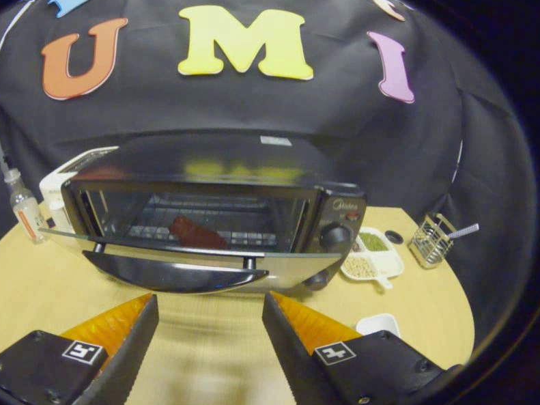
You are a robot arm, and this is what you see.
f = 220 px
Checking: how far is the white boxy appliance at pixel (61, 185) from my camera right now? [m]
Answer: Roughly 0.159m from the viewpoint.
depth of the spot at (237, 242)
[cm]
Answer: The camera is 33.2cm from the spot at (237, 242).
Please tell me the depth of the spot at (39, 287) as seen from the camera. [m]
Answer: The spot at (39, 287) sits about 0.174m away.
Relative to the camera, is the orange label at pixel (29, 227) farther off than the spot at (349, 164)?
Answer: nope
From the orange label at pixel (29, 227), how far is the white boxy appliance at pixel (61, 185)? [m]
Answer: About 0.273m apart.
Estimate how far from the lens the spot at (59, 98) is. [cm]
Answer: Maybe 32.1cm.
